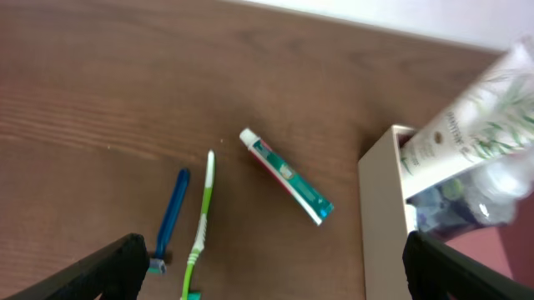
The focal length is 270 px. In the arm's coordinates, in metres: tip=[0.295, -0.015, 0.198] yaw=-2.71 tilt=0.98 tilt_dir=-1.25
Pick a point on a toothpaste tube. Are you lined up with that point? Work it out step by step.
Toothpaste tube: at (315, 204)
Spot straight below the gripper: (234, 282)
Offset right in the image ≈ 0.089 m
Offset up in the image ≈ 0.086 m
Image right, in the arm's axes = (cos(yaw), sin(yaw)) = (cos(-2.71), sin(-2.71)) = (-0.908, -0.418)
Image up, in the arm's axes = (-sin(yaw), cos(yaw)) = (0.418, -0.908)
Move = offset right * image right + offset up * image up = 0.089 * (-0.908, -0.418) + 0.086 * (0.418, -0.908) = (-0.045, -0.115) m
Goal = tip + move = (0.295, -0.015) + (-0.045, -0.115) = (0.250, -0.130) m
Distance to move = sqrt((-0.045)^2 + (-0.115)^2) = 0.123 m
Lined up (within 0.02 m)? 0.123 >= 0.02, so no
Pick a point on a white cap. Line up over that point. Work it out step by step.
White cap: at (249, 137)
Spot straight below the gripper: (234, 282)
Offset right in the image ≈ 0.006 m
Offset up in the image ≈ 0.164 m
Image right, in the arm's axes = (cos(yaw), sin(yaw)) = (cos(-2.71), sin(-2.71)) = (-0.908, -0.418)
Image up, in the arm's axes = (-sin(yaw), cos(yaw)) = (0.418, -0.908)
Move = offset right * image right + offset up * image up = 0.006 * (-0.908, -0.418) + 0.164 * (0.418, -0.908) = (0.063, -0.151) m
Goal = tip + move = (0.295, -0.015) + (0.063, -0.151) = (0.358, -0.166) m
Distance to move = sqrt(0.063^2 + (-0.151)^2) = 0.164 m
Lined up already (within 0.02 m)? 0.164 >= 0.02, so no
